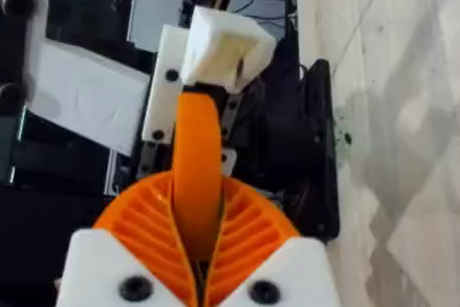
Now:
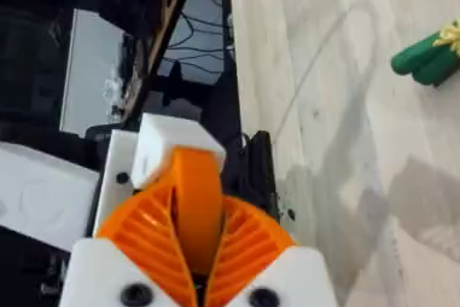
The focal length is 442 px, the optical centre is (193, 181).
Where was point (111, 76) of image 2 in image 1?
hidden
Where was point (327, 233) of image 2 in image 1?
[385, 155]
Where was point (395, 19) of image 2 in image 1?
out of view
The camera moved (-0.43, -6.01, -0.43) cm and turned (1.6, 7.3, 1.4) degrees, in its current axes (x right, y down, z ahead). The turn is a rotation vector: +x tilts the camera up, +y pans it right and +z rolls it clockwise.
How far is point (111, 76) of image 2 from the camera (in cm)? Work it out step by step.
Match in image 1: hidden, so can't triangulate
Estimated depth ≈ 178.5 cm
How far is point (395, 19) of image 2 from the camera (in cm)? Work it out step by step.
Match in image 1: out of view, so can't triangulate
Estimated depth ≈ 32.7 cm
